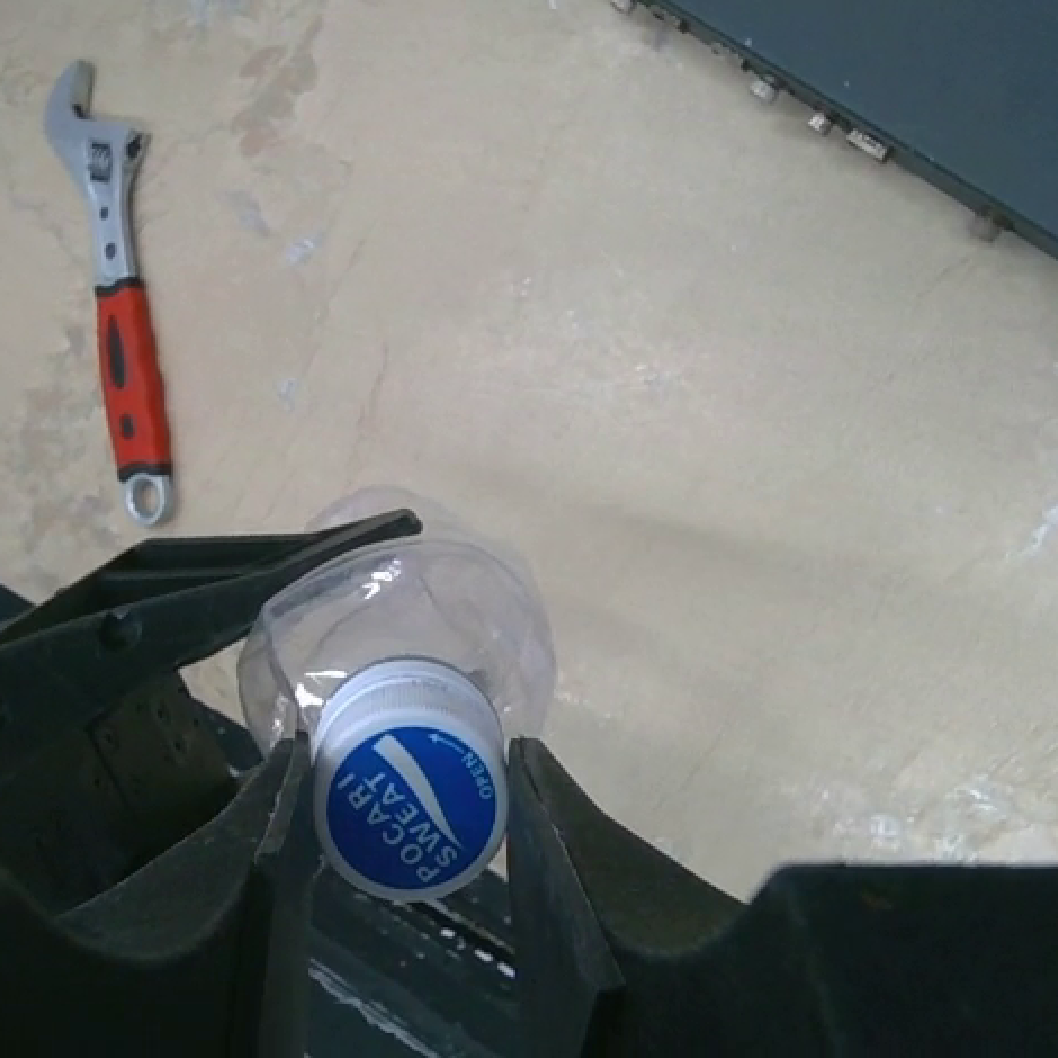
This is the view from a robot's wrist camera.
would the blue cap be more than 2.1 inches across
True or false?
False.

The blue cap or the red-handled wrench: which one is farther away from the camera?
The red-handled wrench.

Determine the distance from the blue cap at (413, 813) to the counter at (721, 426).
11.9 inches.

